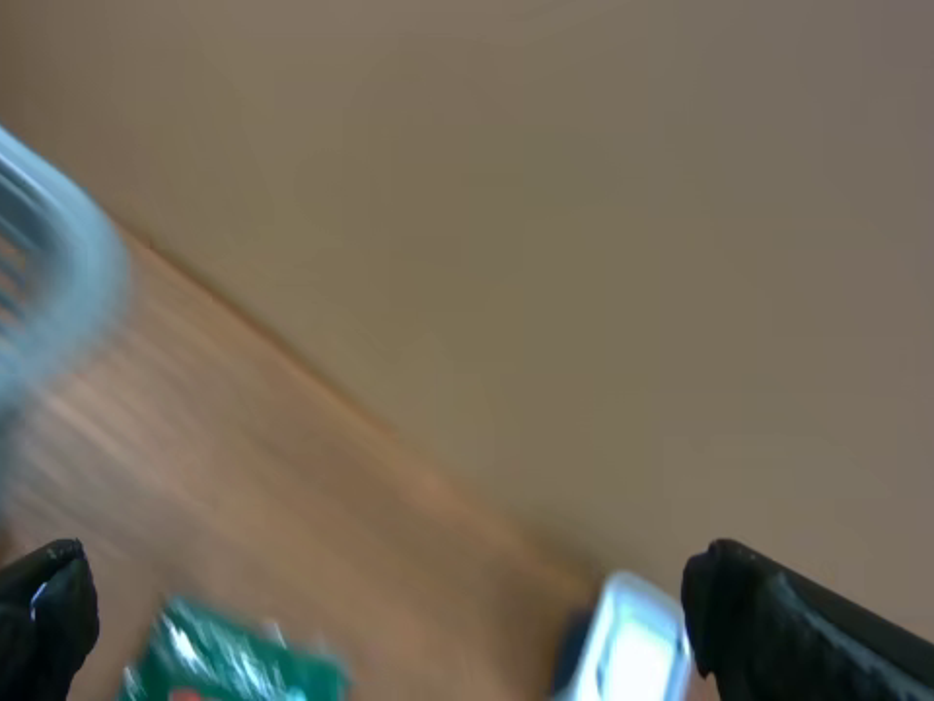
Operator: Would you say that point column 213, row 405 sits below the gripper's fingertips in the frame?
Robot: No.
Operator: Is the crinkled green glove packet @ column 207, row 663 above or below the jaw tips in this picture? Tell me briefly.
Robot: In the picture, the crinkled green glove packet @ column 207, row 663 is below the jaw tips.
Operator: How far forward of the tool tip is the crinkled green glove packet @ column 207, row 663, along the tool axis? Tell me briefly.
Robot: About 233mm, forward only.
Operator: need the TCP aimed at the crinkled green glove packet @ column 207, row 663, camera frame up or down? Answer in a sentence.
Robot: Move the hand down.
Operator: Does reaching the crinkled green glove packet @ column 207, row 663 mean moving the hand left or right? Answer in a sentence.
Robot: For the crinkled green glove packet @ column 207, row 663, it's left.
